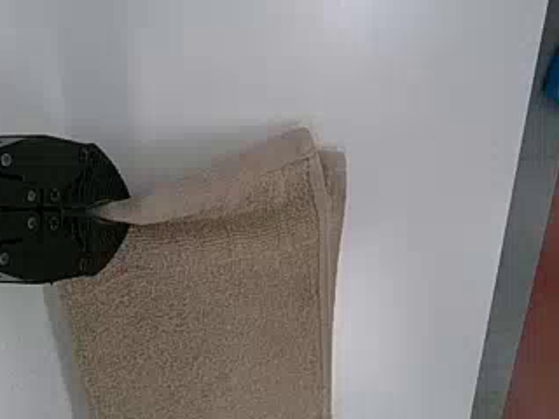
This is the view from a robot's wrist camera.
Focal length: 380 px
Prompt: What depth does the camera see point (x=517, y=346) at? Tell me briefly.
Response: Roughly 1.858 metres from the viewpoint.

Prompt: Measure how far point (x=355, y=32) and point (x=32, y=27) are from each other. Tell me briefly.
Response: About 0.373 metres.

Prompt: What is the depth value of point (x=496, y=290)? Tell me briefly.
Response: About 1.675 metres from the camera.

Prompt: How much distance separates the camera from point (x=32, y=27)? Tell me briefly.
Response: Maybe 0.358 metres.

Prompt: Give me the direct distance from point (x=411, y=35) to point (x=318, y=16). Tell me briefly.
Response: ~0.141 metres

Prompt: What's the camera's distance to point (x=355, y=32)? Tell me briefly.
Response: Roughly 0.492 metres.

